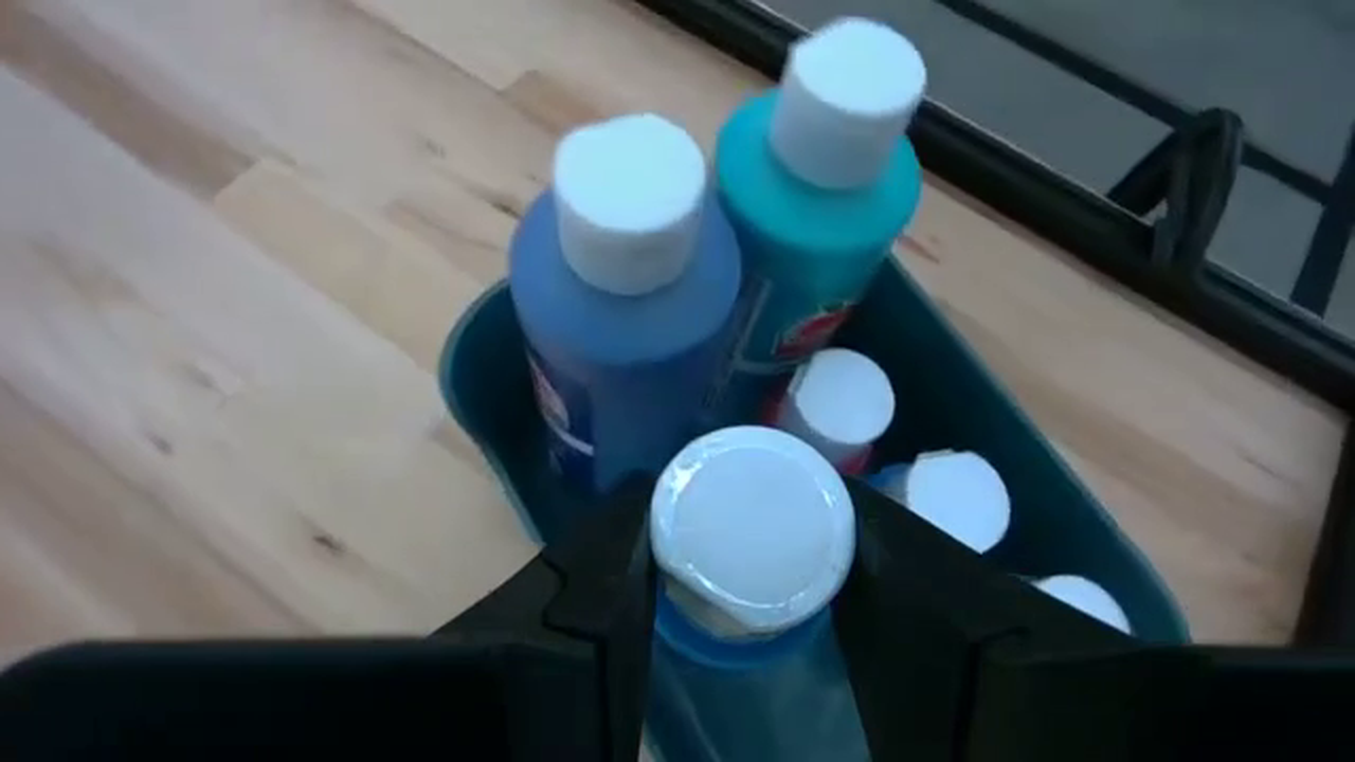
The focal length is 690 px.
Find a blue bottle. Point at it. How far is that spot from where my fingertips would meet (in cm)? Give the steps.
Where the fingertips would meet: at (744, 501), depth ≈ 10.9 cm
Blue bottle: at (623, 255), depth ≈ 12.4 cm
Ahead = object depth − fingertip depth = 12.4 − 10.9 = 1.5 cm
Right of the fingertips ≈ -2.0 cm
Down from the fingertips ≈ -4.2 cm
Total distance = √(ahead² + right² + down²) = √(1.5² + (-2.0)² + (-4.2)²) = 4.9 cm
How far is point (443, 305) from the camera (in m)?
0.289
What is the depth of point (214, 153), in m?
0.308
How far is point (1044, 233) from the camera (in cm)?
33.1
